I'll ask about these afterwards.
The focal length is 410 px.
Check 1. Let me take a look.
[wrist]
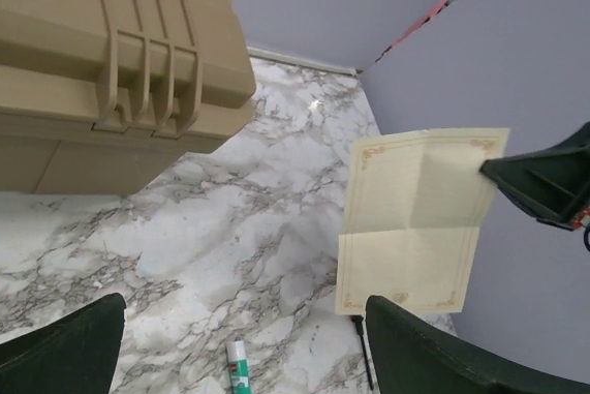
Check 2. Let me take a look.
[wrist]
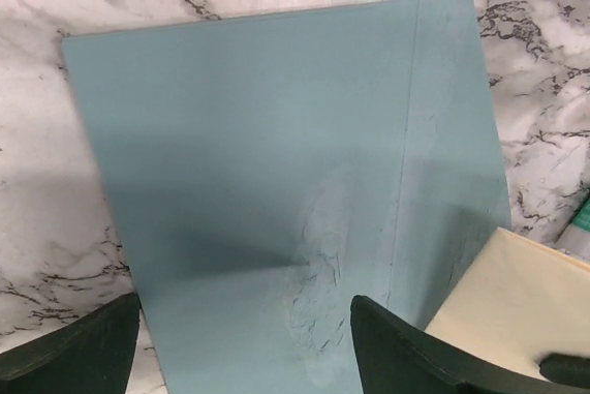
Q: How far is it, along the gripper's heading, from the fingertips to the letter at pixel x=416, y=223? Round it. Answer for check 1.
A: About 19cm, forward only.
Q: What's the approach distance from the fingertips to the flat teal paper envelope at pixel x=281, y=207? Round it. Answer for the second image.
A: 3cm ahead.
